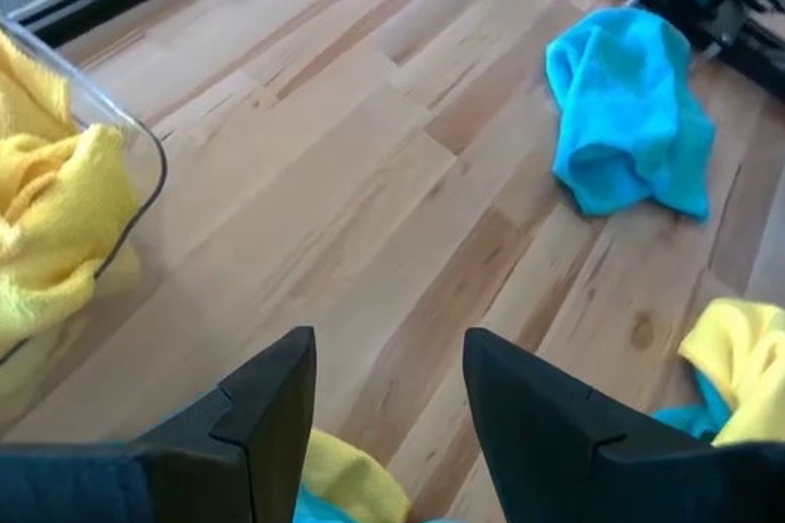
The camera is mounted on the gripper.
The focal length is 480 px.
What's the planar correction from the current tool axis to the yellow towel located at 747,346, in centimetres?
Right 26 centimetres, down 11 centimetres.
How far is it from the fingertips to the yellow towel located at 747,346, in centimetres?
35 centimetres.
